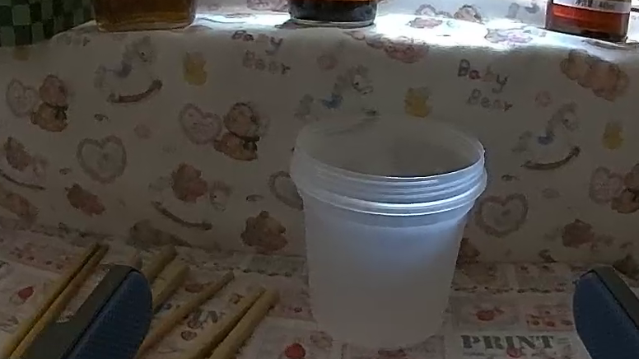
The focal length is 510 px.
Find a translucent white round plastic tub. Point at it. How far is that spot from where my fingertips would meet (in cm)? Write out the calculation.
Where the fingertips would meet: pixel (369, 262), depth: about 12.9 cm
Translucent white round plastic tub: pixel (389, 190), depth: about 20.9 cm
Ahead = object depth - fingertip depth = 20.9 - 12.9 = 8.0 cm
Right of the fingertips: about 0.9 cm
Down from the fingertips: about -0.9 cm
Straight-line distance = sqrt(ahead^2 + right^2 + down^2) = sqrt(8.0^2 + 0.9^2 + (-0.9)^2) = 8.1 cm
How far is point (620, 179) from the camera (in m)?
0.308
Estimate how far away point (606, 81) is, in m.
0.288
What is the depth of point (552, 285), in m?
0.304
